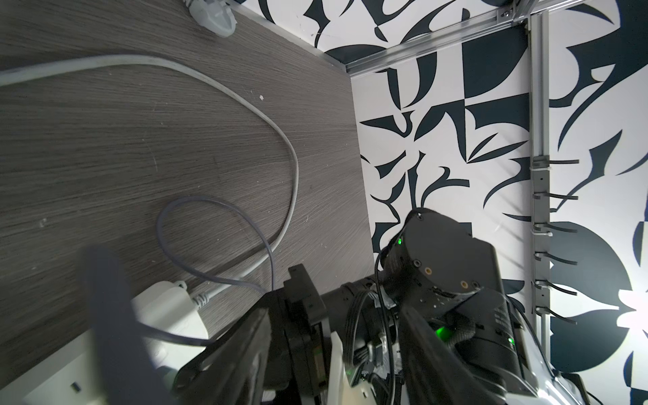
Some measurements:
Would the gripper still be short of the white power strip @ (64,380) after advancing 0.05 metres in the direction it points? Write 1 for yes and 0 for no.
0
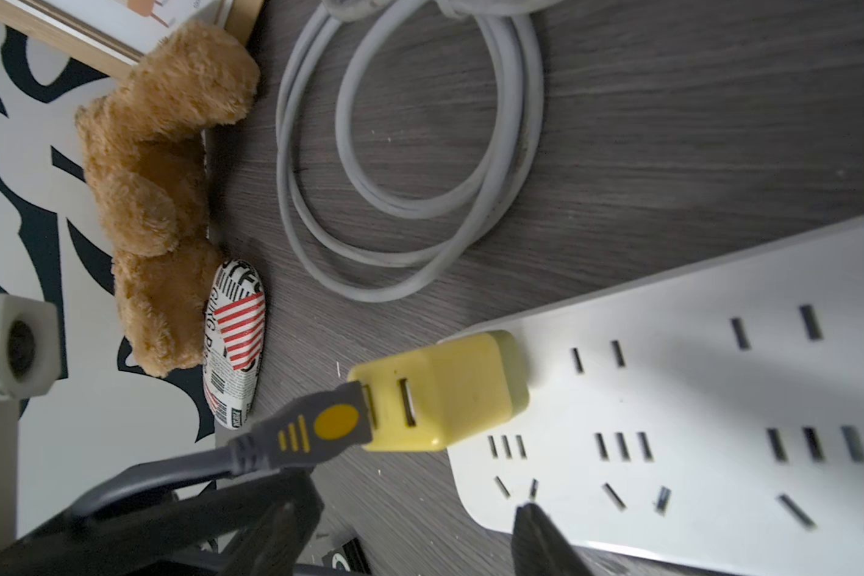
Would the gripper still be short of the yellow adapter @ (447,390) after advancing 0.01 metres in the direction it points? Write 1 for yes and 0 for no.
1
